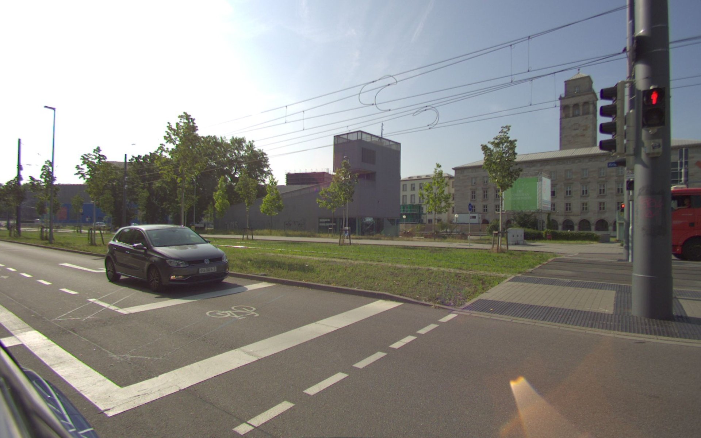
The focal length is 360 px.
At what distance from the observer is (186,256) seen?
7.82 meters

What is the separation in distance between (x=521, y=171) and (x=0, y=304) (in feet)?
64.6

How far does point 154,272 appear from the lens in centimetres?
790

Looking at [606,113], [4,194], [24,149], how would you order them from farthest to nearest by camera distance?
[24,149]
[4,194]
[606,113]

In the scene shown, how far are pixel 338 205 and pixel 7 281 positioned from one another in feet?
109

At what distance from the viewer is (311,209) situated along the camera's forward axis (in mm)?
52267

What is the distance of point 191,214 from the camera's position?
67.4 m

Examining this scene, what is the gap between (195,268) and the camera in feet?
25.9

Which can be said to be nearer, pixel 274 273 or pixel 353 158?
pixel 274 273

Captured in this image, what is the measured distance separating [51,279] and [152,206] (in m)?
73.9

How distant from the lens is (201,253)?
8.18 metres

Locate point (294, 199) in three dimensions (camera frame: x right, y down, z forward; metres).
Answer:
(-7.56, -2.69, 54.83)

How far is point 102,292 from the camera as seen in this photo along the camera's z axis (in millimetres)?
7942

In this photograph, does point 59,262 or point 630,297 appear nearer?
point 630,297

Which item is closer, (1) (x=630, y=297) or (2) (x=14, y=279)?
(1) (x=630, y=297)

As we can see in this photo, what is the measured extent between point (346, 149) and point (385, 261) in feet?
120

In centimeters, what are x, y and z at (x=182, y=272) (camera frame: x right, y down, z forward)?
(-341, 111, 765)

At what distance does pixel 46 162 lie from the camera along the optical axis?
91.2ft

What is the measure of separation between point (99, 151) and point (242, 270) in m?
17.7

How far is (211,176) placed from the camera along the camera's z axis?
239ft

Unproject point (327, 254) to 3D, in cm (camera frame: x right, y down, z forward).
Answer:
(-78, 157, 1612)

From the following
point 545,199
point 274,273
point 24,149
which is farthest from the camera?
point 545,199

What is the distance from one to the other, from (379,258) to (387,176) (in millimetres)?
38458
